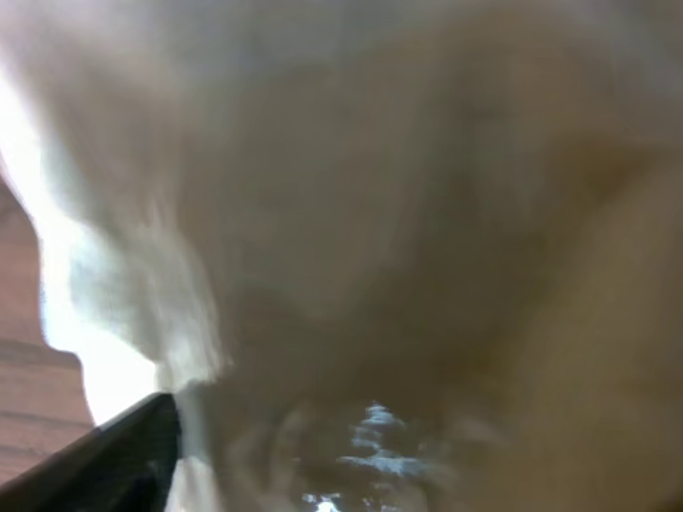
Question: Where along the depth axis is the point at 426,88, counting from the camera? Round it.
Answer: 8 centimetres

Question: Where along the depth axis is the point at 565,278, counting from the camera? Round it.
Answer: 9 centimetres

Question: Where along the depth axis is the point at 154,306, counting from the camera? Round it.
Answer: 10 centimetres

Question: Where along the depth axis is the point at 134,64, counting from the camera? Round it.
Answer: 9 centimetres

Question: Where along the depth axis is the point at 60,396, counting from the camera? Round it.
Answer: 12 centimetres

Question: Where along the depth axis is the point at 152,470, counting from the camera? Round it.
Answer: 9 centimetres

